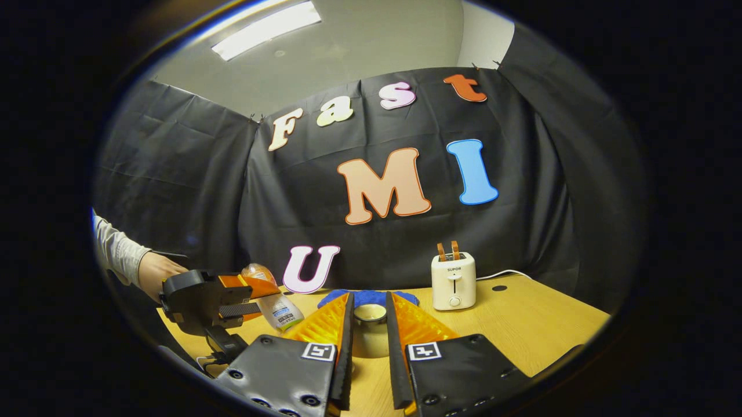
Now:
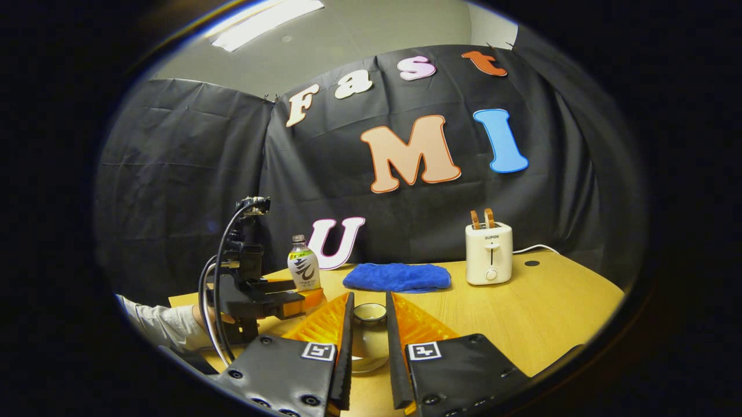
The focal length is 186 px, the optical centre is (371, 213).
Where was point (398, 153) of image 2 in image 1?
[372, 187]
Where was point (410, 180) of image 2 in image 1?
[382, 213]
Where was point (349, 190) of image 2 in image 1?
[325, 219]
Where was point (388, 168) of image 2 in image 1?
[362, 201]
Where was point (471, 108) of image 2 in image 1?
[445, 139]
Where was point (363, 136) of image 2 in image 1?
[339, 168]
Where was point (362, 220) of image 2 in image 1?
[337, 248]
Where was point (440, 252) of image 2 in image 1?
[409, 280]
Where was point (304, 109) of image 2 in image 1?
[286, 134]
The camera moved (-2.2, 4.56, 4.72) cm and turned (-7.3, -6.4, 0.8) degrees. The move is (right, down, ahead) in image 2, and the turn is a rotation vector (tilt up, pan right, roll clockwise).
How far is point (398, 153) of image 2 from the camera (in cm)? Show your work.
Match in image 1: (372, 187)
Lens distortion: too large to triangulate
Depth ≈ 73.2 cm
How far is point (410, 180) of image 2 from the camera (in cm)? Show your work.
Match in image 1: (382, 213)
Lens distortion: small
Without the rotation = (382, 213) rotated by (7.3, 6.4, -0.8) degrees = (403, 189)
Shift in y = 189 − 180 = 9 px, too small to triangulate
Depth ≈ 71.5 cm
